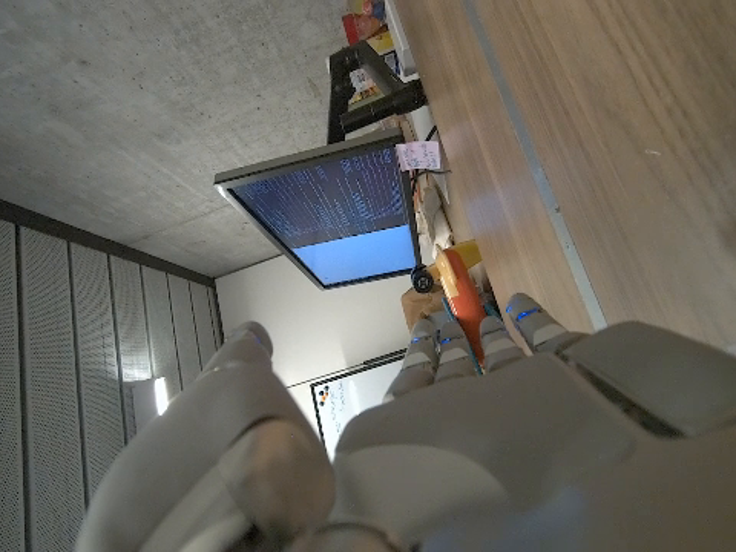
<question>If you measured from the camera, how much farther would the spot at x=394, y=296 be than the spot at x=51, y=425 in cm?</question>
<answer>That's about 108 cm.</answer>
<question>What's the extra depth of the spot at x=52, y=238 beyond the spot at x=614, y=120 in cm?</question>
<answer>That's about 130 cm.</answer>
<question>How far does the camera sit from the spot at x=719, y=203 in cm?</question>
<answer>It's about 13 cm away.</answer>
